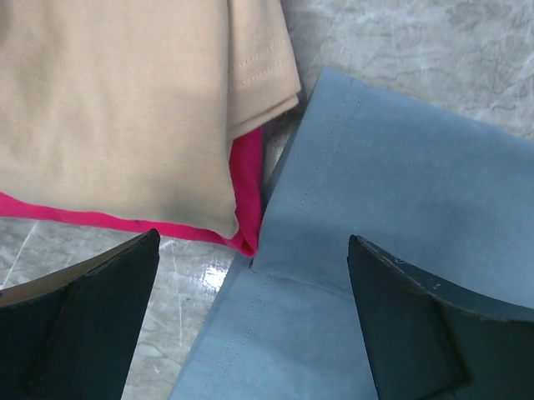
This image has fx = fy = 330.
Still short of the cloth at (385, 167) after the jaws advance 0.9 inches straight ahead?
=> yep
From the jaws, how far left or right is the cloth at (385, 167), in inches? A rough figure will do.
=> 3 inches right
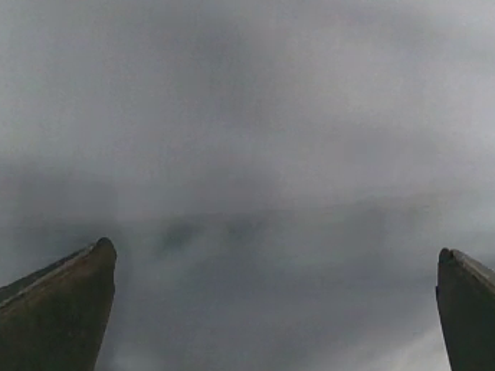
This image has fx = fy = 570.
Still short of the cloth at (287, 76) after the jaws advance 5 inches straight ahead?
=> nope
